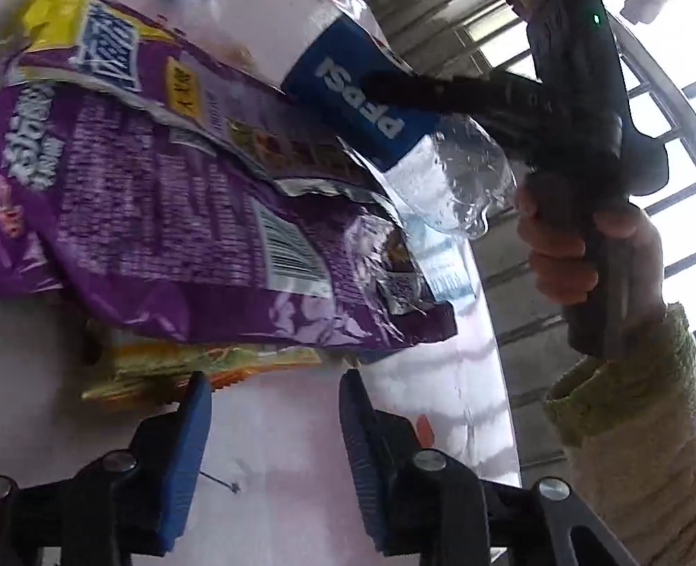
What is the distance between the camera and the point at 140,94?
12.2cm

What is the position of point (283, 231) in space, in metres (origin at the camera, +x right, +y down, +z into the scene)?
(-0.022, -0.018, 0.143)

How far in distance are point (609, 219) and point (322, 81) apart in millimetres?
164

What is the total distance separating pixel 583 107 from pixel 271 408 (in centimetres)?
19.1

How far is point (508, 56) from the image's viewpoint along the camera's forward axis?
3.774ft

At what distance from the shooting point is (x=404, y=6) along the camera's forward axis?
1474mm

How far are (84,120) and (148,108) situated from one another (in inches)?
1.09

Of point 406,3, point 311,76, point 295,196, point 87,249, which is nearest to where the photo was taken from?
point 87,249

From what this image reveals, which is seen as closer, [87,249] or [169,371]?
[87,249]

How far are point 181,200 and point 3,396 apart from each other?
0.248 ft

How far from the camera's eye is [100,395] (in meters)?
0.097

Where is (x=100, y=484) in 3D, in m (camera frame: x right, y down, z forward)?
(-0.044, 0.038, 0.062)

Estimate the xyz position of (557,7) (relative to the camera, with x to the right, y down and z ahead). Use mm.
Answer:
(122, -146, 173)

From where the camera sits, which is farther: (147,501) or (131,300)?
(131,300)

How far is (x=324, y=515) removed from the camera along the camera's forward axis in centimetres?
15.1

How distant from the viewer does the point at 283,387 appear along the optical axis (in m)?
0.159

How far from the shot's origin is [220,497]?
0.118 metres

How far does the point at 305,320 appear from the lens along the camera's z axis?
12.9 cm

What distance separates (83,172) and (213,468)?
0.097 m

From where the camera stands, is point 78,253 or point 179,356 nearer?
point 78,253

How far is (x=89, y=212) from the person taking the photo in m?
0.090

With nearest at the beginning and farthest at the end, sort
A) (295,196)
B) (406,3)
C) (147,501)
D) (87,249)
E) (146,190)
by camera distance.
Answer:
1. (147,501)
2. (87,249)
3. (146,190)
4. (295,196)
5. (406,3)

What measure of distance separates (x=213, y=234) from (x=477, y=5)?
163.7 cm
